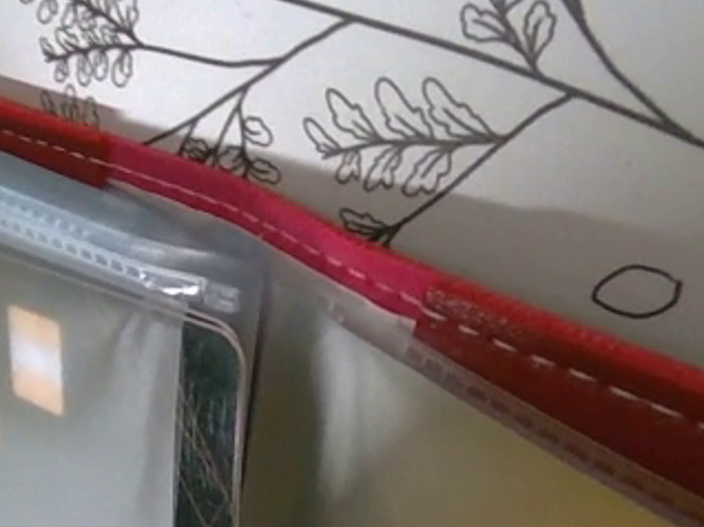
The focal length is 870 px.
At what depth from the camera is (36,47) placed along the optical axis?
9.9cm

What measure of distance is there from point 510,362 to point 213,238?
0.102 feet

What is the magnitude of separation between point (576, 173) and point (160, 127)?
44mm

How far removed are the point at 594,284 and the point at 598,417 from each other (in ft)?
0.04

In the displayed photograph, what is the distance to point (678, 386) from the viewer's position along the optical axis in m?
0.07

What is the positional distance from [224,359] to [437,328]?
0.02 m

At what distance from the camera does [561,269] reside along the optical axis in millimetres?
73

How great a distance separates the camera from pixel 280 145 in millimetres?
84

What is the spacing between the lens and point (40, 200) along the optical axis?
9.1 cm

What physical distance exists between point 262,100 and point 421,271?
0.076 feet

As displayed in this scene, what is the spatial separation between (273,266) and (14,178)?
34 mm

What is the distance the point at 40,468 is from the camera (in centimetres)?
9.8

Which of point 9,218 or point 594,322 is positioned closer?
point 594,322

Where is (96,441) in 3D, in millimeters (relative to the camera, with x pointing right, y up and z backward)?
(-28, -20, -92)

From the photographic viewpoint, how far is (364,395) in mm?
78

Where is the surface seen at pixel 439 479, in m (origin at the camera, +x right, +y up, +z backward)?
(0.008, -0.019, -0.076)

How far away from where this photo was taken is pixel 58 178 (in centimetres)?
9.4

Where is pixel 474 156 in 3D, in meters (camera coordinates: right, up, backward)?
(0.010, 0.009, -0.075)

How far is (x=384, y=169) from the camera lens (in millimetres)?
80
